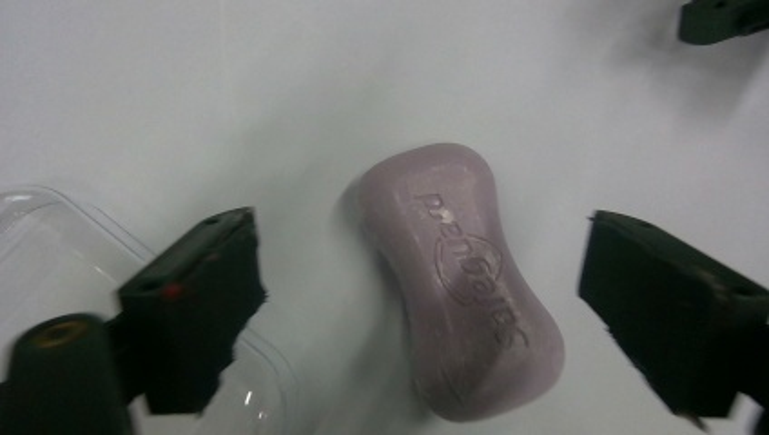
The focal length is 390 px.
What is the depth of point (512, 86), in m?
0.176
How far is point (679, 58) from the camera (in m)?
0.184
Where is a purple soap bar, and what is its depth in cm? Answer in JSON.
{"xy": [486, 341], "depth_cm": 11.7}
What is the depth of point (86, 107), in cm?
16.4
